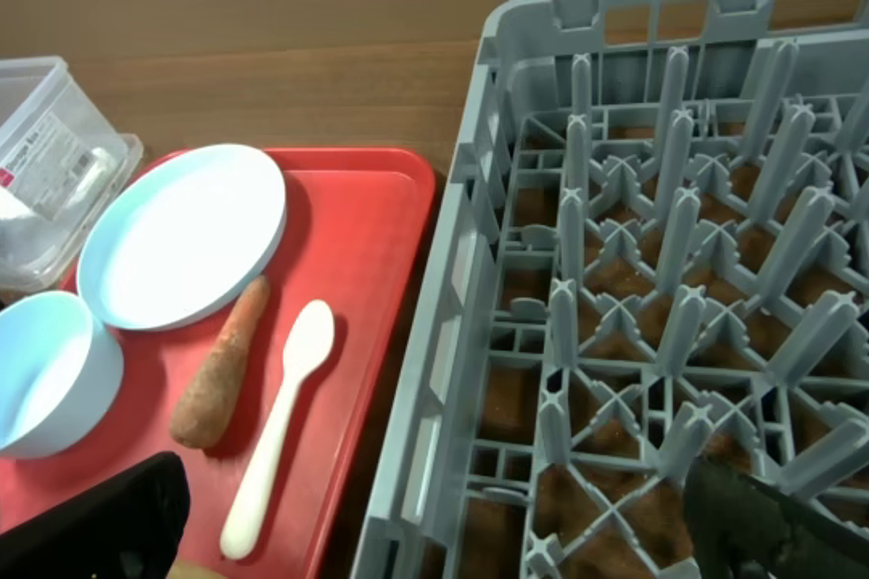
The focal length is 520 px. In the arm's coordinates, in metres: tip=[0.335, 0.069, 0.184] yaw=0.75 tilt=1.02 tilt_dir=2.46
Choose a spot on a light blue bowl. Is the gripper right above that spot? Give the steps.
Light blue bowl: at (23, 378)
Going straight down, the gripper lands at: (518, 572)
Gap right in the picture ≈ -0.355 m
Gap up in the picture ≈ 0.128 m
Picture right, in the arm's axes = (cos(yaw), sin(yaw)) = (cos(0.75), sin(0.75)) = (0.732, 0.682)
Picture up, in the arm's axes = (-sin(yaw), cos(yaw)) = (-0.682, 0.732)
Move = gap right × picture right + gap up × picture up = -0.355 × (0.732, 0.682) + 0.128 × (-0.682, 0.732) = (-0.347, -0.148) m
Goal = tip + move = (0.335, 0.069) + (-0.347, -0.148) = (-0.012, -0.079) m
Distance to move = √((-0.347)² + (-0.148)²) = 0.377 m
Lined up (within 0.02 m)? 0.377 ≥ 0.02, so no
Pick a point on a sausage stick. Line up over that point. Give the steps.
Sausage stick: at (224, 362)
Going straight down, the gripper lands at: (518, 572)
Gap right in the picture ≈ -0.177 m
Gap up in the picture ≈ 0.118 m
Picture right, in the arm's axes = (cos(yaw), sin(yaw)) = (cos(0.75), sin(0.75)) = (0.732, 0.682)
Picture up, in the arm's axes = (-sin(yaw), cos(yaw)) = (-0.682, 0.732)
Move = gap right × picture right + gap up × picture up = -0.177 × (0.732, 0.682) + 0.118 × (-0.682, 0.732) = (-0.210, -0.034) m
Goal = tip + move = (0.335, 0.069) + (-0.210, -0.034) = (0.125, 0.035) m
Distance to move = √((-0.210)² + (-0.034)²) = 0.213 m
Already lined up (within 0.02 m)? 0.213 ≥ 0.02, so no
